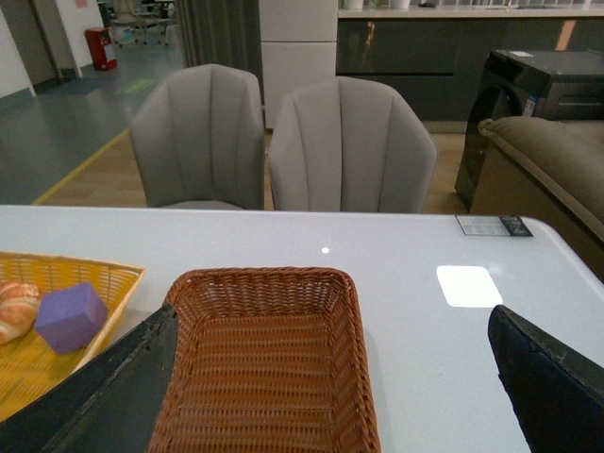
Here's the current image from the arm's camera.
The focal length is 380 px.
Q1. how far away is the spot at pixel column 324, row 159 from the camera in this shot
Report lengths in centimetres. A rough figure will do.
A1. 108 centimetres

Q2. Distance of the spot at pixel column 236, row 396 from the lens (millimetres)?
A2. 429 millimetres

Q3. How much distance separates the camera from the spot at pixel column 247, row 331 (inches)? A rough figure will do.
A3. 20 inches

